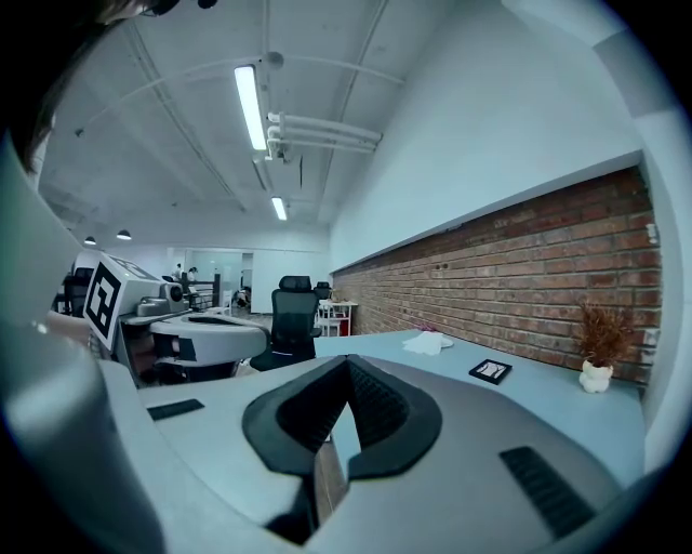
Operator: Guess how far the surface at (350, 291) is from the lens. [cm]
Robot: 312.8 cm.
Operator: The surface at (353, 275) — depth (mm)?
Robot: 3039 mm.
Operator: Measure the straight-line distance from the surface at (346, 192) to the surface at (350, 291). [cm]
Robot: 213.6 cm.
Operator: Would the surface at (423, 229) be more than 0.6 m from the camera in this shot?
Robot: Yes.
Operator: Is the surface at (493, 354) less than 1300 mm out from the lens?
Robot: Yes.
